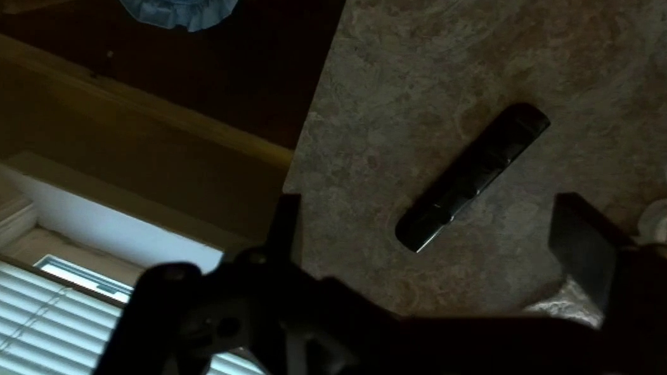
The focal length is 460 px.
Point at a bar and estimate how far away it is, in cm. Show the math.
Location: (472, 178)
Edge pixels: (400, 242), (536, 108)
Span in pixels = √((536 - 400)² + (242 - 108)²) = 191 px
Actual span ≈ 22.4 cm
Depth = focal length × actual span / span in pixels = 460 × 22.4 / 191 = 53.9 cm
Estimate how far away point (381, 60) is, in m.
0.518
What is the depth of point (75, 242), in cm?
74.9
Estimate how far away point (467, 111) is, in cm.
52.4
